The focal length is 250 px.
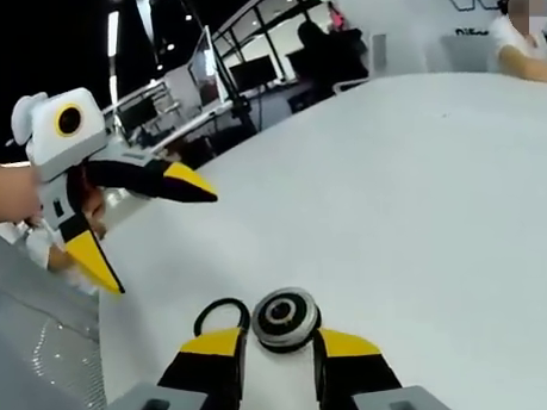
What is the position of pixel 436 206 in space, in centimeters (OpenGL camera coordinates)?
(14.6, -0.2, -19.2)

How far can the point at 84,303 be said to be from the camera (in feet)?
0.819

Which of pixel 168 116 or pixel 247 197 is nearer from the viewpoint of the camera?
pixel 247 197

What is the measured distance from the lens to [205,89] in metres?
0.750

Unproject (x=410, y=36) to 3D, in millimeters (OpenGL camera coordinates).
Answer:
(1169, 1459, -1577)

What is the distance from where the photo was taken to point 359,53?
1.914 metres

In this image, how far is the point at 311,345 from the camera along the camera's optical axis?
136mm

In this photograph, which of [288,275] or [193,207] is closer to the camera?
[288,275]

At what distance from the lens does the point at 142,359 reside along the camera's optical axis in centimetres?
16.2

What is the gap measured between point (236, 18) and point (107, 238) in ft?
13.194

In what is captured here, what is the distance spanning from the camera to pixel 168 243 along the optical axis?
0.326 meters

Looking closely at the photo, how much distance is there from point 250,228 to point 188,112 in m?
4.670

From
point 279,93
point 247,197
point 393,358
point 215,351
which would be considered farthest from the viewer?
point 279,93

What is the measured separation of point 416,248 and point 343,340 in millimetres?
118

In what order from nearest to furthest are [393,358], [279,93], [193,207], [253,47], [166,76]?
[393,358]
[193,207]
[279,93]
[253,47]
[166,76]

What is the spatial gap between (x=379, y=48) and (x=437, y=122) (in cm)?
154.8

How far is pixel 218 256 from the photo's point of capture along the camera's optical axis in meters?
0.255

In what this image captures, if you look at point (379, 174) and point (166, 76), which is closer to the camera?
point (379, 174)

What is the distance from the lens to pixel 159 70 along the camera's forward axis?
385.4 centimetres

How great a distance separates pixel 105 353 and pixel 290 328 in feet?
0.643

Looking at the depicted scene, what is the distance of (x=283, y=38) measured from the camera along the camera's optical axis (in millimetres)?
3134

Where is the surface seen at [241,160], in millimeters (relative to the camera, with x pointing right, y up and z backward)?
(-70, 97, -542)

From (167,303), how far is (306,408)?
0.167m
